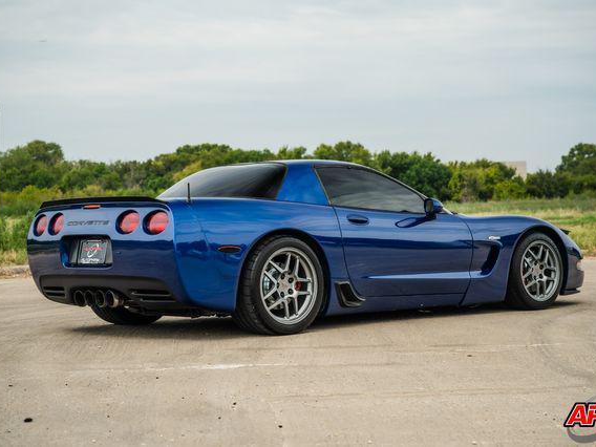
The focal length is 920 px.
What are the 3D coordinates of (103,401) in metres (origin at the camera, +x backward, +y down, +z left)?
(-4.69, 0.90, 0.99)

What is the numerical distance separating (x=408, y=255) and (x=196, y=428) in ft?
12.2

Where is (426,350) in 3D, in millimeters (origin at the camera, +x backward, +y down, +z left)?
(-6198, 860, -867)

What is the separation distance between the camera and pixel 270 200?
684 cm

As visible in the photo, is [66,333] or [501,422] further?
[66,333]

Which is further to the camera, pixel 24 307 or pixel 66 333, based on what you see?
pixel 24 307

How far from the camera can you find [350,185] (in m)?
7.49

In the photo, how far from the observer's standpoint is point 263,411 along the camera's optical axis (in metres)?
4.44

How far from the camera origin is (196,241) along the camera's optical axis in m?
6.30

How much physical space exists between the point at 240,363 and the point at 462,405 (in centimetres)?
165

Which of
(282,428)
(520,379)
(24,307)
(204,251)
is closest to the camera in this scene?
(282,428)

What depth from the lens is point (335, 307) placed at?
709cm

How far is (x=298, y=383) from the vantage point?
5.11 m

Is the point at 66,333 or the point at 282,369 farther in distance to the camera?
the point at 66,333

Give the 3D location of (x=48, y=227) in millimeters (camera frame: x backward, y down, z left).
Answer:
(-7083, 28, 1912)

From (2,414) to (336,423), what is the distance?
5.28 feet

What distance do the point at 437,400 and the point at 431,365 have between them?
99cm

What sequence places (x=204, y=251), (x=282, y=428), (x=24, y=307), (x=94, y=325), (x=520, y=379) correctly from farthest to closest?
(x=24, y=307) → (x=94, y=325) → (x=204, y=251) → (x=520, y=379) → (x=282, y=428)

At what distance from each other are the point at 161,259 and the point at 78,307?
3507 mm

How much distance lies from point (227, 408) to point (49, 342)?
106 inches

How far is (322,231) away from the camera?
22.8 feet

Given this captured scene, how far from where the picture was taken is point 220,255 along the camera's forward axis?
637 cm

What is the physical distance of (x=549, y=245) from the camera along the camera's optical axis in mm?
8593
